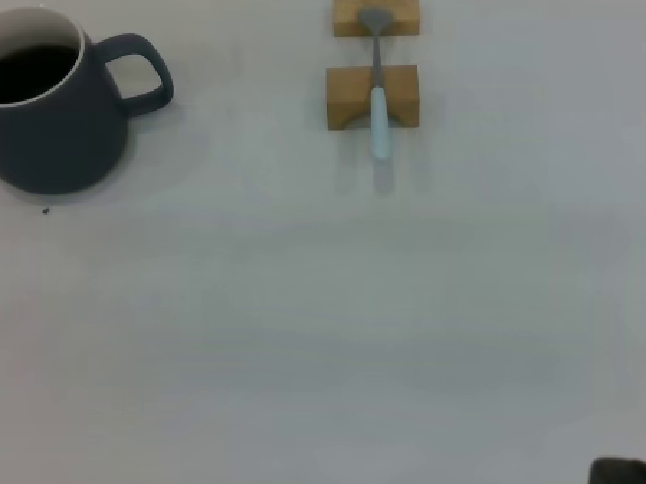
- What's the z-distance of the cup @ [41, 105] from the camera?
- 50.8cm
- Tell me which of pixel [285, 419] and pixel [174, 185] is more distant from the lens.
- pixel [174, 185]
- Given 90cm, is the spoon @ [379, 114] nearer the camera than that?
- yes
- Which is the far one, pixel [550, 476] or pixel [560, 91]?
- pixel [560, 91]
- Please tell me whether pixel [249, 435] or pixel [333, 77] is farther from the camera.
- pixel [333, 77]
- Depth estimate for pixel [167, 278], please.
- 53.8cm
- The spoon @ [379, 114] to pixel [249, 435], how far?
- 21.5cm
